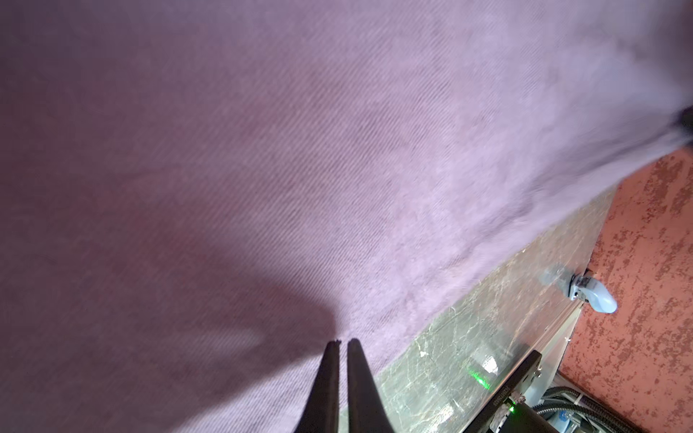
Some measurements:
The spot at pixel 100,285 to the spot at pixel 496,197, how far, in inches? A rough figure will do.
I get 6 inches.
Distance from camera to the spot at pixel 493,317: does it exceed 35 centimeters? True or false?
False.
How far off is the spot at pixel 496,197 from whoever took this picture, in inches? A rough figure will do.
5 inches.
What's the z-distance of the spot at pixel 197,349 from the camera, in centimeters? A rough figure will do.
The spot at pixel 197,349 sits about 8 centimeters away.
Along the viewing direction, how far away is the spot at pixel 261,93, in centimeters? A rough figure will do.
Close to 6 centimeters.
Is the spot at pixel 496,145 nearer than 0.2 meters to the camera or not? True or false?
True.
